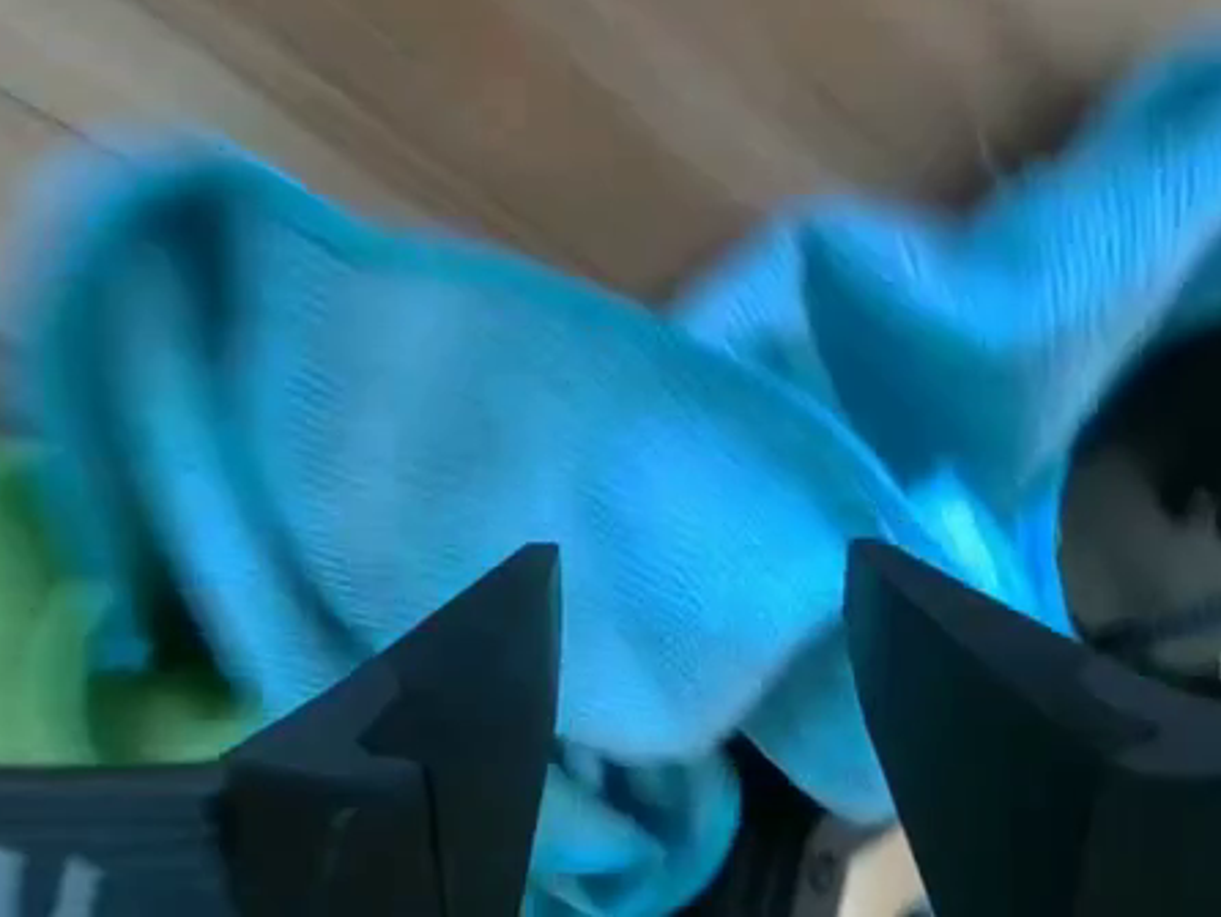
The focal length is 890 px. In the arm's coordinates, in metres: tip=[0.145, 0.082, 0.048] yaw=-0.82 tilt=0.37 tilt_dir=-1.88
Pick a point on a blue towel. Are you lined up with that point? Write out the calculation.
Blue towel: pixel (557, 453)
Going straight down, the gripper lands at: (617, 309)
Error right in the picture ≈ -0.015 m
Error up in the picture ≈ -0.010 m
Picture right, in the arm's axes = (cos(yaw), sin(yaw)) = (cos(-0.82), sin(-0.82)) = (0.682, -0.731)
Picture up, in the arm's axes = (-sin(yaw), cos(yaw)) = (0.731, 0.682)
Move = error right × picture right + error up × picture up = -0.015 × (0.682, -0.731) + (-0.010) × (0.731, 0.682) = (-0.018, 0.004) m
Target = tip + move = (0.145, 0.082) + (-0.018, 0.004) = (0.127, 0.086) m
Distance to move = √((-0.018)² + 0.004²) = 0.018 m
Lined up (within 0.02 m)? 0.018 < 0.02, so yes
